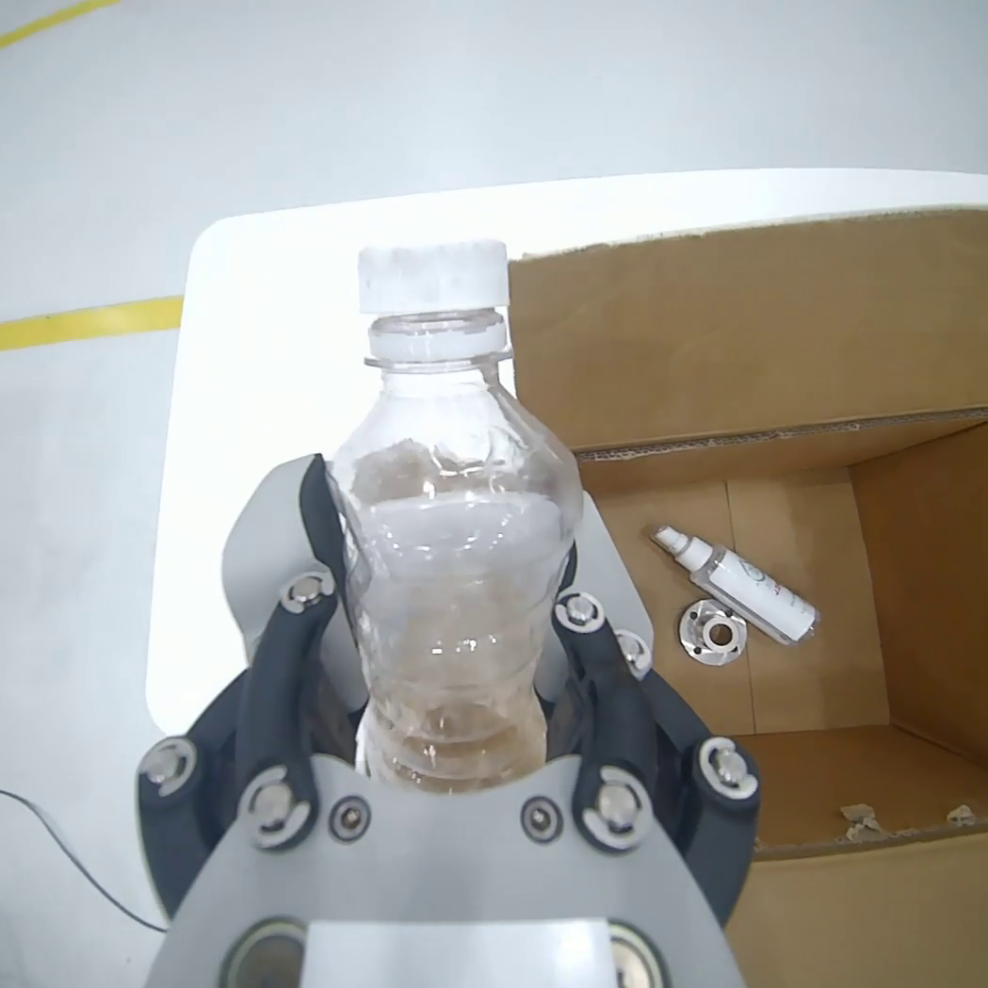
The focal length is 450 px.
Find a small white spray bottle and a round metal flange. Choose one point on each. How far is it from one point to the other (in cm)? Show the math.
Small white spray bottle: pixel (741, 582), depth ≈ 35.7 cm
Round metal flange: pixel (711, 636), depth ≈ 37.9 cm
Gap across the image ≈ 5.1 cm
Depth gap = 37.9 − 35.7 = 2.2 cm
Distance = √(gap across the image² + depth gap²) = √(5.1² + 2.2²) = 5.6 cm
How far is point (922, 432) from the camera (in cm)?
26.9
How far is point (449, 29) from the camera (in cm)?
125.3
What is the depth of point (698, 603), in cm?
38.9
